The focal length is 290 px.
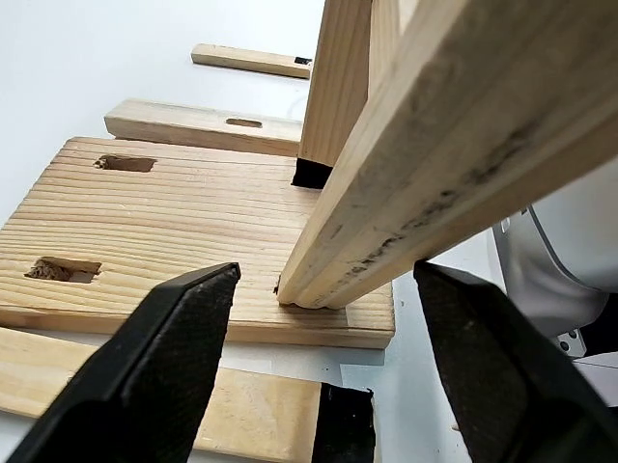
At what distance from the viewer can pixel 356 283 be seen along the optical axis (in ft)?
0.374

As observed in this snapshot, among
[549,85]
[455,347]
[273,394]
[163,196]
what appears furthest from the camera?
[163,196]

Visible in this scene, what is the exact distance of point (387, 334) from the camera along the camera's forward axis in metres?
0.154

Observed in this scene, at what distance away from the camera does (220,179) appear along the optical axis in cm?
20.3

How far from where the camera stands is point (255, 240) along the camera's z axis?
0.175 m

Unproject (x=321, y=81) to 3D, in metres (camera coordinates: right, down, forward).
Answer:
(0.001, -0.094, 0.162)

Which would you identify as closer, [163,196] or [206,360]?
[206,360]

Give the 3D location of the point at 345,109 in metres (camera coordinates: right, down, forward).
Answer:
(0.016, -0.082, 0.170)

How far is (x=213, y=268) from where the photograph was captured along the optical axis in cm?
8.9

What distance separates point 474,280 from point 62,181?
237 mm

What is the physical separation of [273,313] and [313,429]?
2.16 inches

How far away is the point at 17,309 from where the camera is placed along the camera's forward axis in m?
0.138

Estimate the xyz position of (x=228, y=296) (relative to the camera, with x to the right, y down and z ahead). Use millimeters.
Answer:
(-28, 14, 90)

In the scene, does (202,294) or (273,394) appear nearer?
(202,294)

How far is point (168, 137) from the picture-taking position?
23.3cm

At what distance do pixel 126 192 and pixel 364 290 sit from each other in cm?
16.3

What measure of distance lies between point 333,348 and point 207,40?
398 mm

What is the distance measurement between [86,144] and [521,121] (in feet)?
0.858

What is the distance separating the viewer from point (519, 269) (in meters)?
0.224

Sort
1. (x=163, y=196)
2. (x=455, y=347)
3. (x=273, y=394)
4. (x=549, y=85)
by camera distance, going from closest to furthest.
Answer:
(x=549, y=85), (x=455, y=347), (x=273, y=394), (x=163, y=196)

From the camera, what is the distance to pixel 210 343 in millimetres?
78

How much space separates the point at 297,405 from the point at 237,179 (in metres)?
0.148

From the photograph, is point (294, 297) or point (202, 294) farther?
point (294, 297)
